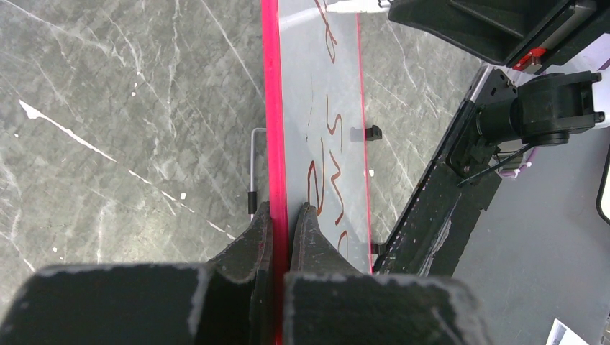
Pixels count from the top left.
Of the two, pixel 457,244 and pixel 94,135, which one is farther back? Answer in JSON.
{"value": "pixel 457,244"}

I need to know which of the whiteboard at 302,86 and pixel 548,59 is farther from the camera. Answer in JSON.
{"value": "pixel 548,59"}

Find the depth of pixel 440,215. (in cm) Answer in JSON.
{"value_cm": 46.2}

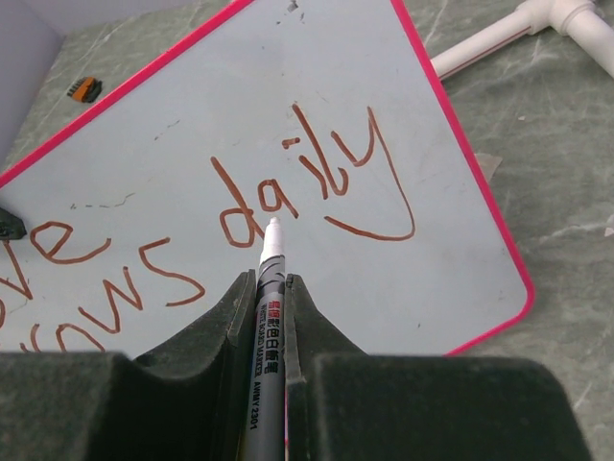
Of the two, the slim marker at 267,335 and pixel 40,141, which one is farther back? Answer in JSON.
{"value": "pixel 40,141"}

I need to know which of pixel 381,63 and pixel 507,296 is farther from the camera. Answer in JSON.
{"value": "pixel 507,296"}

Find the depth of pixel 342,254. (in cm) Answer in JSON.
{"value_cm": 29.3}

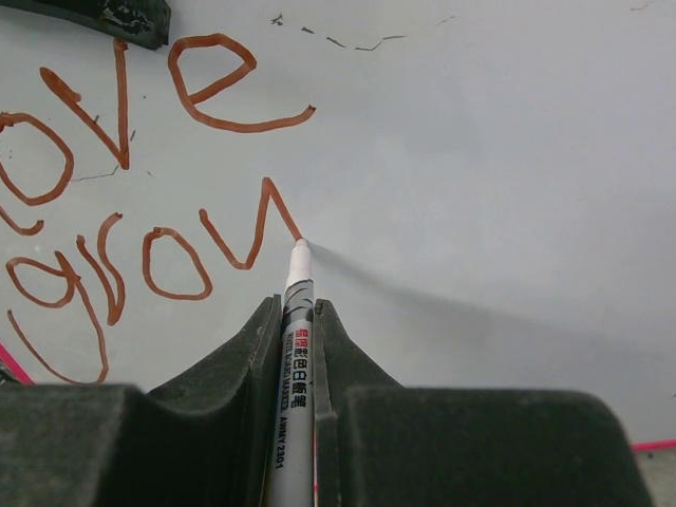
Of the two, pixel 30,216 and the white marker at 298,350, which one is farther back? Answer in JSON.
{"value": "pixel 30,216"}

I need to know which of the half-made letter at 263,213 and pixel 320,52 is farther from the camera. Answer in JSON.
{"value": "half-made letter at 263,213"}

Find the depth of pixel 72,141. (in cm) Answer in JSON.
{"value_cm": 16.3}

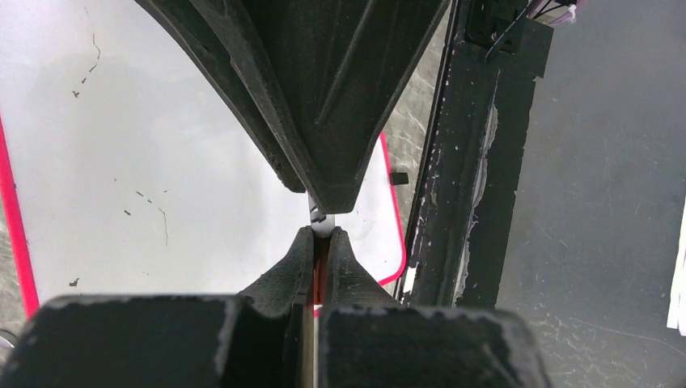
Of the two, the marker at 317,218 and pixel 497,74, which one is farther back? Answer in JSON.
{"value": "pixel 497,74"}

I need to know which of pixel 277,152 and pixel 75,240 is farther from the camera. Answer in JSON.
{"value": "pixel 75,240"}

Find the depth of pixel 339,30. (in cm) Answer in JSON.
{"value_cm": 9.3}

